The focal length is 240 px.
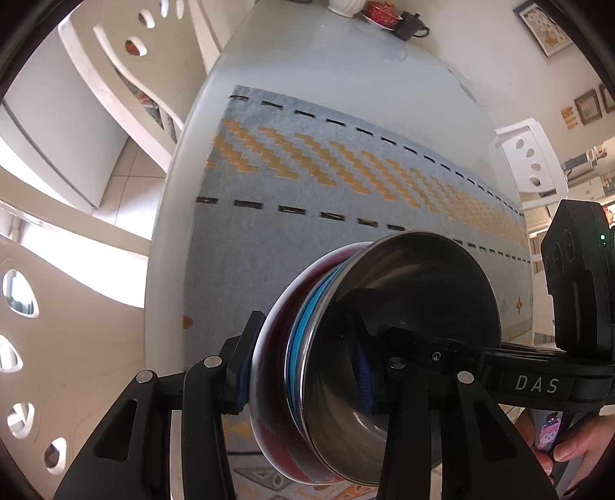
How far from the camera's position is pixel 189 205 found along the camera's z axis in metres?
0.172

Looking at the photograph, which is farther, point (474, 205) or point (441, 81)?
point (441, 81)

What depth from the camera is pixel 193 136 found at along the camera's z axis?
0.597ft

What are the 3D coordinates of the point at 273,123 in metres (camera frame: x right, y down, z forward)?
(-0.032, -0.135, 0.211)

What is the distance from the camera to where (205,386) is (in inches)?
2.47

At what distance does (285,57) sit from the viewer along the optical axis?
0.244 meters

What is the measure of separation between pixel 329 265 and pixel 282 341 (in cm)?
4.1

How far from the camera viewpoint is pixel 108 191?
28.46 inches

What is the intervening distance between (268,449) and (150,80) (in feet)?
1.378

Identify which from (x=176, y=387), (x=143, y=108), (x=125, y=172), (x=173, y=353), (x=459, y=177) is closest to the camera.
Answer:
(x=176, y=387)

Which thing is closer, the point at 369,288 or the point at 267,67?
the point at 369,288

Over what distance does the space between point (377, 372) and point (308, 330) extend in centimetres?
3.1

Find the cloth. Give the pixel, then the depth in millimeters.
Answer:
(308, 231), 202 millimeters

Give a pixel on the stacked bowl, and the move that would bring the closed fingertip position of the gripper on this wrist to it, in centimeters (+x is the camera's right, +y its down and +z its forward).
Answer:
(426, 285), offset (7.2, -1.8, -0.3)

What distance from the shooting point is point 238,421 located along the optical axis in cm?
15.2

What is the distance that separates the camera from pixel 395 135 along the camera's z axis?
26.8cm

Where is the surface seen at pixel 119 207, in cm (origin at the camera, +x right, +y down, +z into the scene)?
(-76.3, -20.0, 73.7)

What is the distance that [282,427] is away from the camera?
82 millimetres

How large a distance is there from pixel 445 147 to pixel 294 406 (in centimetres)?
40.9
